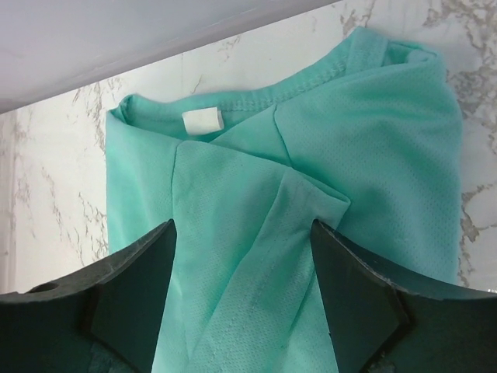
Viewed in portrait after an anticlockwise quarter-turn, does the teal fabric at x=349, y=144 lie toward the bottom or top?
top
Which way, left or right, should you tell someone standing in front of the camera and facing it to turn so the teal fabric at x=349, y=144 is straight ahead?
left
